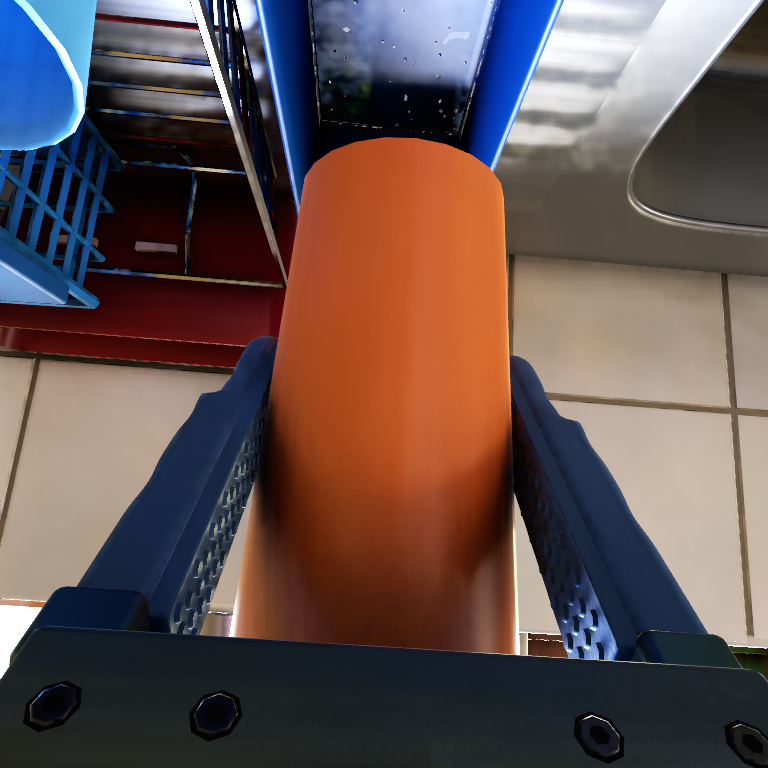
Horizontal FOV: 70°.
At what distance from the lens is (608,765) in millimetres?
51

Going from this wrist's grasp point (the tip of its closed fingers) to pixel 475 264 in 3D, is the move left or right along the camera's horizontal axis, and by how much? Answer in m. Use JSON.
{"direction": "right", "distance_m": 0.019}

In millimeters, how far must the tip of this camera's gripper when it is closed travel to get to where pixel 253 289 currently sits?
278

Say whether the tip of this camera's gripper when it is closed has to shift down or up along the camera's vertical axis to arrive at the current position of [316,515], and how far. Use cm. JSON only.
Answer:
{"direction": "down", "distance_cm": 3.0}

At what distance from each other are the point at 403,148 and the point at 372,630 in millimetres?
103

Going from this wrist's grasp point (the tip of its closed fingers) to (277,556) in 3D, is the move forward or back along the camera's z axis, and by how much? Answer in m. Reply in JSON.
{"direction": "back", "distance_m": 0.058}

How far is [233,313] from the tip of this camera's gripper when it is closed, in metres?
0.27

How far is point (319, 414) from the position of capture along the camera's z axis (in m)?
0.11

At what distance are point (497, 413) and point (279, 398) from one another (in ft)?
0.16

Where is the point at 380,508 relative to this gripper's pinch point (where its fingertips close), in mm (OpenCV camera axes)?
(-2, 28, -62)

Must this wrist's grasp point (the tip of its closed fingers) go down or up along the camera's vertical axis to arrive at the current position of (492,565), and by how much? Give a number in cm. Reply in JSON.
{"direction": "down", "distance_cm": 4.1}

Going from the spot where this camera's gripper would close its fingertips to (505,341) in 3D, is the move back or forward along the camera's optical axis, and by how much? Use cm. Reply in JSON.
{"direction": "back", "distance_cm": 3.5}

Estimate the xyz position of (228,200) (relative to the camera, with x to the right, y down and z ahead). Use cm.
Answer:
(-12.4, -14.6, 44.0)

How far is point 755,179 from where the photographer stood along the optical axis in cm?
46.4

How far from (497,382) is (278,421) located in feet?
0.16

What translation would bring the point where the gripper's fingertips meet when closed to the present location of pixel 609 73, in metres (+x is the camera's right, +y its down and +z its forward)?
(0.124, -0.168, 0.137)

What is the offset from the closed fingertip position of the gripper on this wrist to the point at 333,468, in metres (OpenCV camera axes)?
(-0.012, 0.021, -0.058)

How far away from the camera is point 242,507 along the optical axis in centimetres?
11.6

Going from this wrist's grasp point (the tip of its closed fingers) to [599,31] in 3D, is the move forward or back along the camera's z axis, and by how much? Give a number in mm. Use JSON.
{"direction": "forward", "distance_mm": 113}

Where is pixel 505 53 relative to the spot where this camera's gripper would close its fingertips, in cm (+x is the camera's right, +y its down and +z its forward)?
(5.2, -14.2, 7.6)
